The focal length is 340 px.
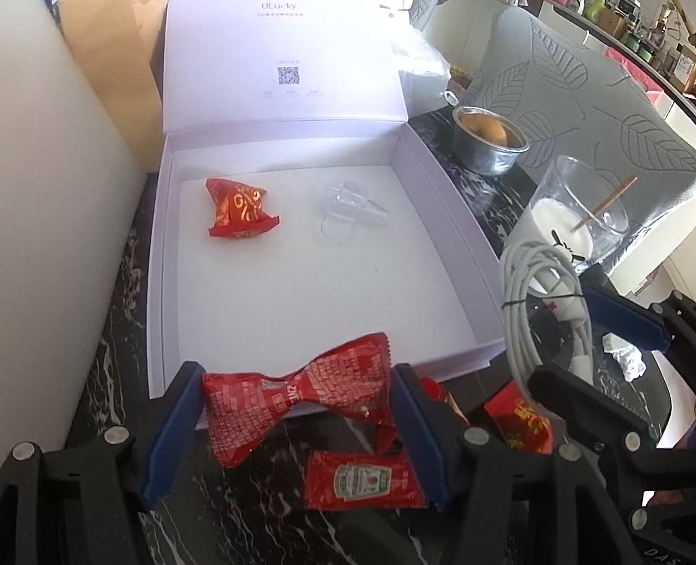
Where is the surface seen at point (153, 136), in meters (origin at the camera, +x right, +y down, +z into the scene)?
(-0.173, -0.134, 0.253)

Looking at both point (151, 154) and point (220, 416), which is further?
point (151, 154)

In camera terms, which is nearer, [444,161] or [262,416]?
[262,416]

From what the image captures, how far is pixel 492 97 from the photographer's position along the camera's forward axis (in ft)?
1.67

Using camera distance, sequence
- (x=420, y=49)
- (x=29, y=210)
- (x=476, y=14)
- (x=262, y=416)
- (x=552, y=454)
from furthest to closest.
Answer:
(x=476, y=14) > (x=420, y=49) > (x=29, y=210) > (x=262, y=416) > (x=552, y=454)

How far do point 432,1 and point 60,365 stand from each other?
0.74m

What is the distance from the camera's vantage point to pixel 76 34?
0.14m

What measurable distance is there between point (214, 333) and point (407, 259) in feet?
0.53

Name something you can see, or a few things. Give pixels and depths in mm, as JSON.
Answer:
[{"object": "ketchup sachet", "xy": [362, 479], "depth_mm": 180}, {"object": "open white box", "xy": [450, 206], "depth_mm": 266}, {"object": "red snack packet", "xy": [296, 396], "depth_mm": 105}, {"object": "black marble table", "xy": [282, 558], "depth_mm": 151}]

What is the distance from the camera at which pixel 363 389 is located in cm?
11.6

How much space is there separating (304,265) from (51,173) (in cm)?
19.7

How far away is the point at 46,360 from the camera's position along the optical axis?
0.463ft

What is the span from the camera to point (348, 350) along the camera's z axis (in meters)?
0.12

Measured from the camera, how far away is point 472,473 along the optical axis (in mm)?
69

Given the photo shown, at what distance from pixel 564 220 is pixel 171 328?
0.944 feet

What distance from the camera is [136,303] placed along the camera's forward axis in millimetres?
217

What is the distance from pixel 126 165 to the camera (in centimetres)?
24.6

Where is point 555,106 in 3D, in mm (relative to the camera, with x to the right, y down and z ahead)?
(361, -284, 442)
